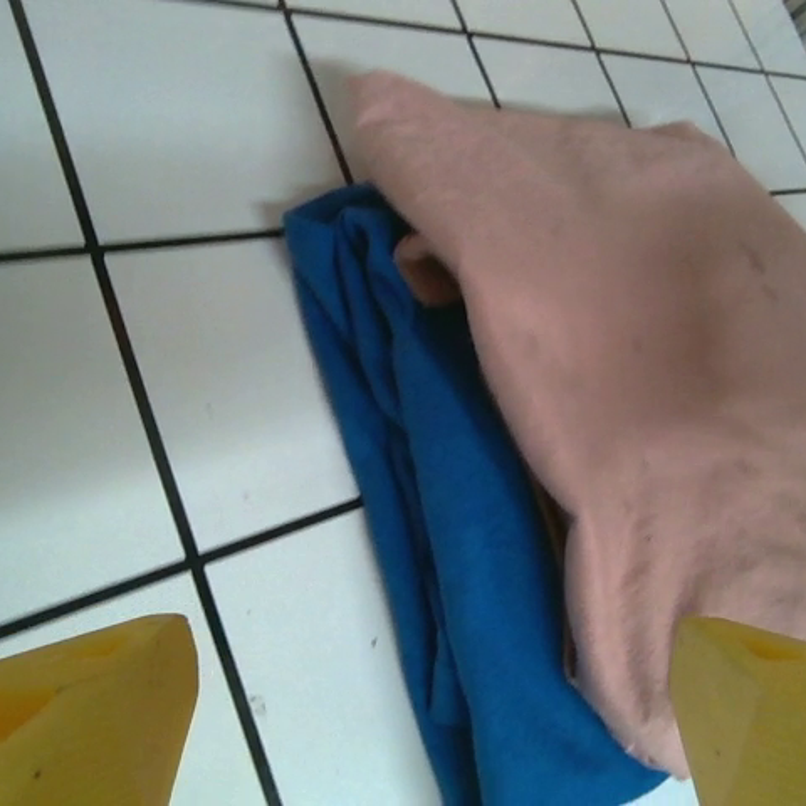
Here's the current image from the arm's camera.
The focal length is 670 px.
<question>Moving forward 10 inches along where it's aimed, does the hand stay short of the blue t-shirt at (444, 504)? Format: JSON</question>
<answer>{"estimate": false}</answer>
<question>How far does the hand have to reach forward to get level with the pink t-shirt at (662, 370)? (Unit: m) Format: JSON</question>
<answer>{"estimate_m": 0.156}</answer>
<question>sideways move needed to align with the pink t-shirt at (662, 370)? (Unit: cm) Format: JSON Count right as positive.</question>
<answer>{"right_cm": 8.6}</answer>
